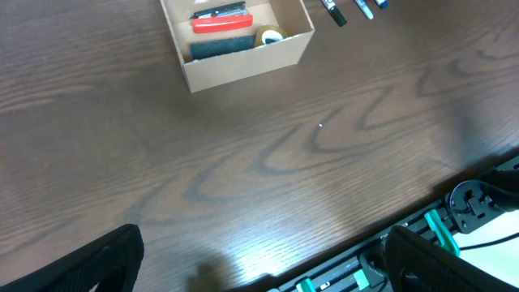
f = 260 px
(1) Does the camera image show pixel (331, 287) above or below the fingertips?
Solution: below
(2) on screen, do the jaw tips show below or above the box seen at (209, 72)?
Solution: below
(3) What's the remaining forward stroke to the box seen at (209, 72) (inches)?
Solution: 12.4
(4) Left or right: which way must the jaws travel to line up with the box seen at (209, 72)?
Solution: left
